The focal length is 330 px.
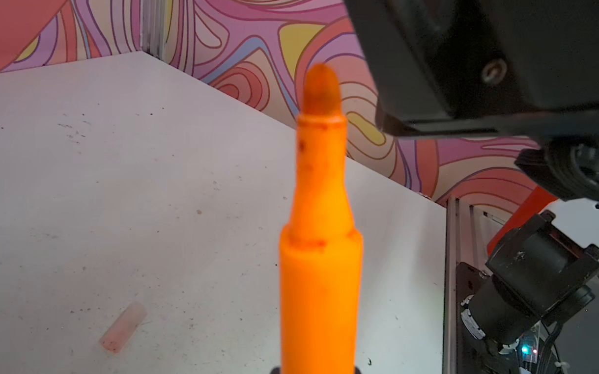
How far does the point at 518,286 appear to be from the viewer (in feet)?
1.013

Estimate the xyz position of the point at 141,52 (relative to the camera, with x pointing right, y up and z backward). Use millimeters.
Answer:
(-335, 266, -727)

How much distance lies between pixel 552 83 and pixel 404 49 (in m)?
0.028

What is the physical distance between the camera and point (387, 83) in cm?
8.2

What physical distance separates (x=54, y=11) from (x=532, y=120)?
29.09 inches

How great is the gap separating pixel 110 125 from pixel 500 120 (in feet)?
1.734

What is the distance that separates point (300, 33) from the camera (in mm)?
653

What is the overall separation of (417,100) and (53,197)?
404mm

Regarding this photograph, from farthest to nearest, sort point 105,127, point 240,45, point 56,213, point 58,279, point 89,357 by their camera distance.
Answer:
point 240,45 > point 105,127 > point 56,213 > point 58,279 > point 89,357

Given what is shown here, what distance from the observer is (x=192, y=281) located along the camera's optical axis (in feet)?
1.086

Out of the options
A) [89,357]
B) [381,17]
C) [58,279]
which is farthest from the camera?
[58,279]

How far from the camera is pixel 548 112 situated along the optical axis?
0.217 ft

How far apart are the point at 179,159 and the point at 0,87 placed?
0.875 feet

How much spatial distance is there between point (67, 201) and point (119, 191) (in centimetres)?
5.0

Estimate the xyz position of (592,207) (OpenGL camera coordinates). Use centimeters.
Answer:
(27.2, -1.8, -29.5)

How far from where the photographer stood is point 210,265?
13.87 inches

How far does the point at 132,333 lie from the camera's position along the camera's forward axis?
0.896 feet

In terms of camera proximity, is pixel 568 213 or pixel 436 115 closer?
pixel 436 115

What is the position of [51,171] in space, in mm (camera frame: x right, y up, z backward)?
(-283, 16, -390)

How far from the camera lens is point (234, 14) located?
0.694 m

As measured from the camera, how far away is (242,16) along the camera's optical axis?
688mm

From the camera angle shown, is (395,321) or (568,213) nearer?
(568,213)
